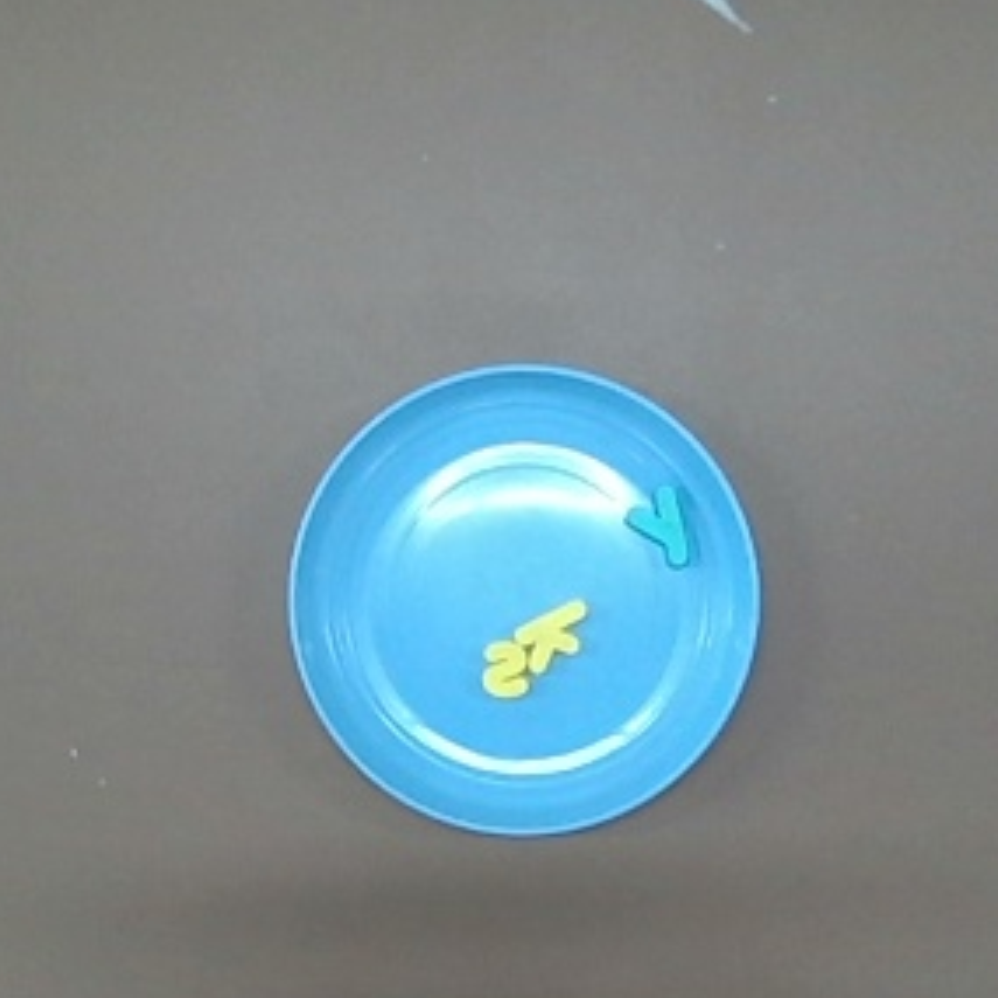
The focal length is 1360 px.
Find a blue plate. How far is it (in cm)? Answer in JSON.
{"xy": [527, 593], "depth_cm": 59.0}
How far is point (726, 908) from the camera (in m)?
0.601
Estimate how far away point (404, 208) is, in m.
0.586
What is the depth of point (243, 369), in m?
0.593
